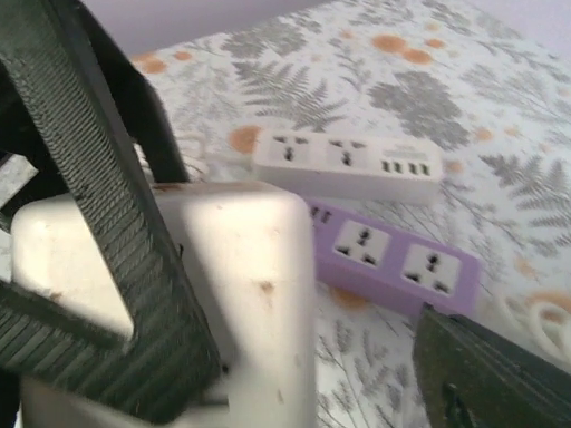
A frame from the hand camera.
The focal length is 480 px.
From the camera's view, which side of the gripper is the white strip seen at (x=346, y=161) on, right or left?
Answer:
right
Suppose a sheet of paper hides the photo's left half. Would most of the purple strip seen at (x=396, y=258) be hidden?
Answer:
no
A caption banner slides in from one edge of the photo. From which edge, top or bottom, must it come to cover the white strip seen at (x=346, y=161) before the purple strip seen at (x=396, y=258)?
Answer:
top
